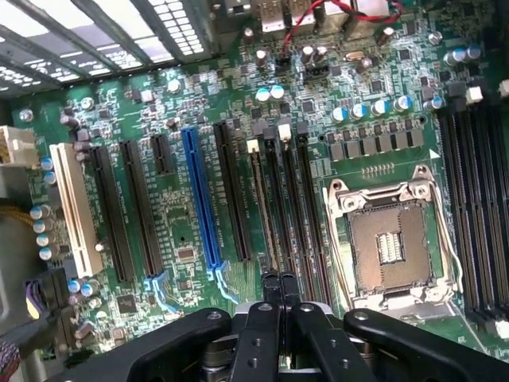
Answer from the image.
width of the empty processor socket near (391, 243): 4.8 cm
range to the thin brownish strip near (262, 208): 20.4 cm
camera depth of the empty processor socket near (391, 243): 20.5 cm
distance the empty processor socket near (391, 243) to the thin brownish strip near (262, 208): 8.8 cm
